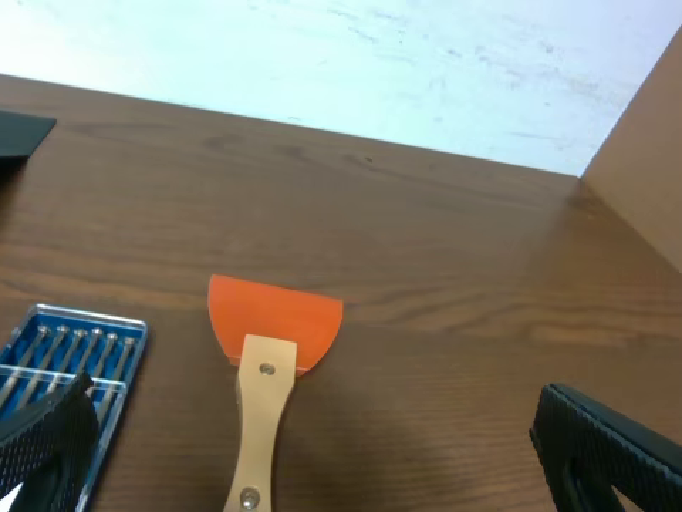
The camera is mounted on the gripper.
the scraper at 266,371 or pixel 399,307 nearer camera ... The scraper at 266,371.
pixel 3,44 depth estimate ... 486 millimetres.
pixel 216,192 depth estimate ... 437 millimetres.
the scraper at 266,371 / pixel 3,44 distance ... 495 millimetres.
